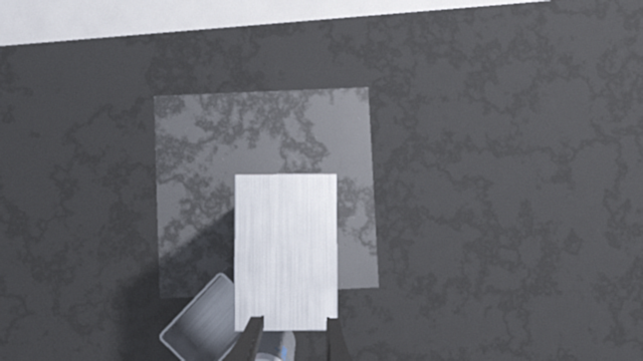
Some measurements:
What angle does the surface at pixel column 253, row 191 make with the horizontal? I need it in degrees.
0 deg
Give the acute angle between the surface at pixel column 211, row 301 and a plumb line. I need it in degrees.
90 deg
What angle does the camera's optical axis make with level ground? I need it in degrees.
87 deg
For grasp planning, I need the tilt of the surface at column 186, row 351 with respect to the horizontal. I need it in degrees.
90 deg
